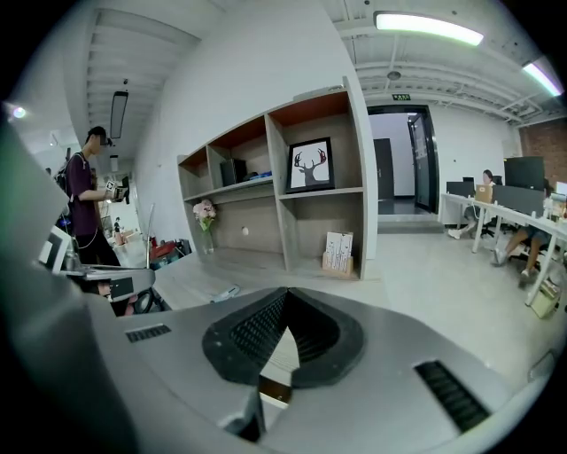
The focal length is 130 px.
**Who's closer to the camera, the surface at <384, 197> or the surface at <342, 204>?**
The surface at <342, 204>

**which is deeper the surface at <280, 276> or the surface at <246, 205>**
The surface at <246, 205>

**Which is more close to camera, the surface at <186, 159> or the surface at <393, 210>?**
The surface at <186, 159>

